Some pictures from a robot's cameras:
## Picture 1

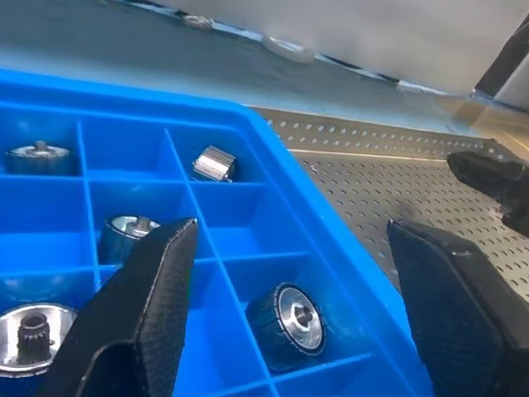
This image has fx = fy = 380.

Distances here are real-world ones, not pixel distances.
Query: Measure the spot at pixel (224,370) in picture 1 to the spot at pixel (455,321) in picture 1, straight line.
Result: 11.3cm
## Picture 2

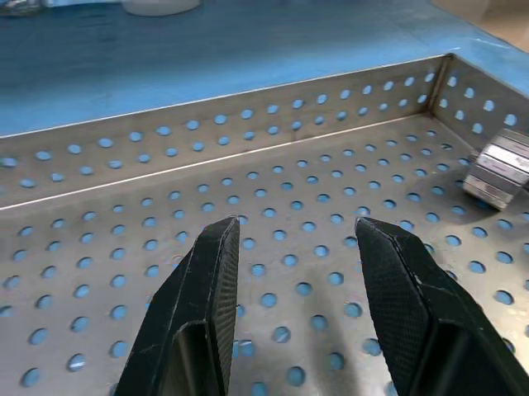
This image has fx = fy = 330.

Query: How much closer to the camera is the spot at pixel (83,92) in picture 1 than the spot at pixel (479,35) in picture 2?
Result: 10.2cm
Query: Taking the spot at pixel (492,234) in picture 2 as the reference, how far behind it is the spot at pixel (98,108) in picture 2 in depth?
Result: 7.8cm
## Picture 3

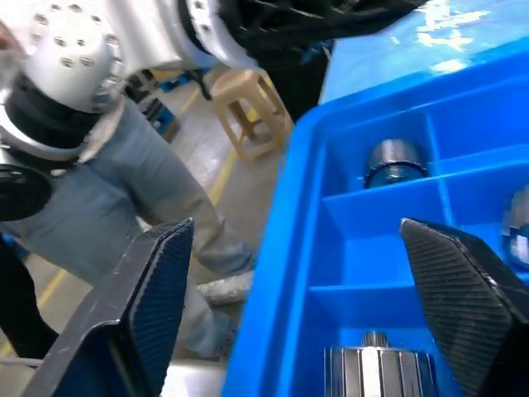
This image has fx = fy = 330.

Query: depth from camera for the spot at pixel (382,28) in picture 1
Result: 67.4cm
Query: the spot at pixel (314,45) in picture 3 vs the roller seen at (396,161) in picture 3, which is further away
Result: the roller seen at (396,161) in picture 3
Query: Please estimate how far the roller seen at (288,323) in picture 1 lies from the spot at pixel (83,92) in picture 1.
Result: 16.4cm
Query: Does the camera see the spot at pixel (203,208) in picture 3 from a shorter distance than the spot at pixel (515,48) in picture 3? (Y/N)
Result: N
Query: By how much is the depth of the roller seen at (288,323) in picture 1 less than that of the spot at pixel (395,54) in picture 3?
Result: 14.2cm
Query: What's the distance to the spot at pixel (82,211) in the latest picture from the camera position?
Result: 59.4cm
